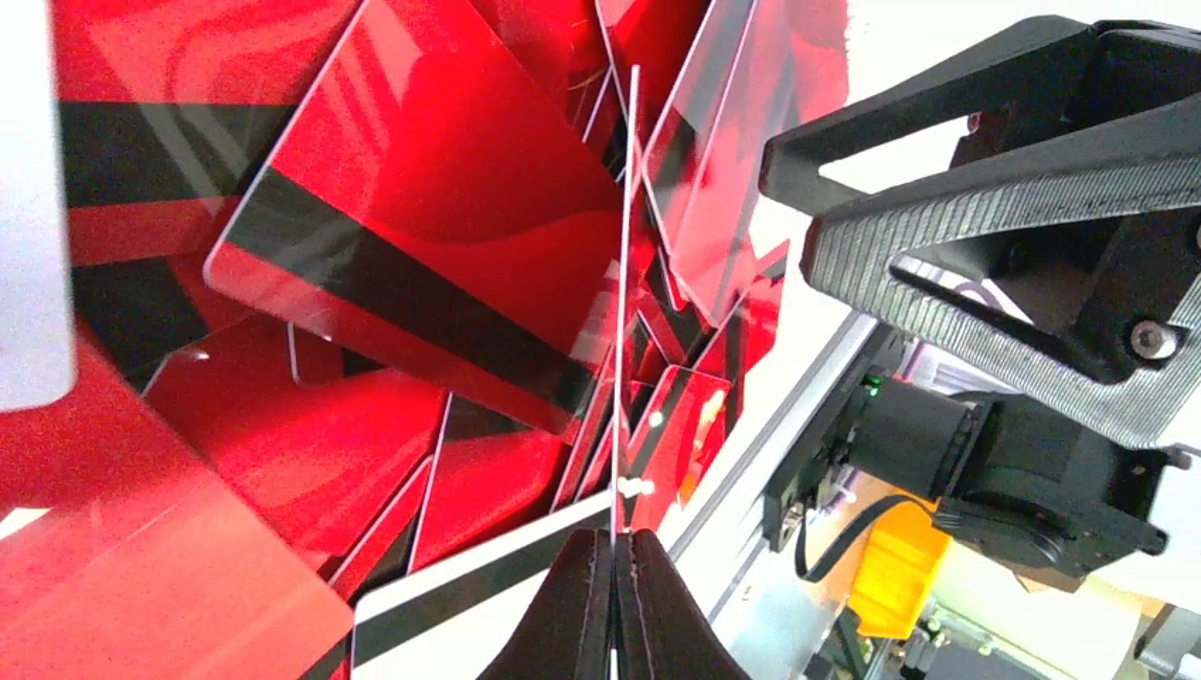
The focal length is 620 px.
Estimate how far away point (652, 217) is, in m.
0.147
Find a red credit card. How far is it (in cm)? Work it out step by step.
Pixel: (418, 240)
Opposite edges: (382, 362), (515, 61)
Apparent size = √((515 - 382)² + (362 - 61)²) = 329 px
Actual size ≈ 5.5 cm
Depth = focal length × actual size / apparent size = 620 × 5.5 / 329 = 10.4 cm
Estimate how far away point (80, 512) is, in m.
0.077
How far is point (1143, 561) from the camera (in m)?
0.275
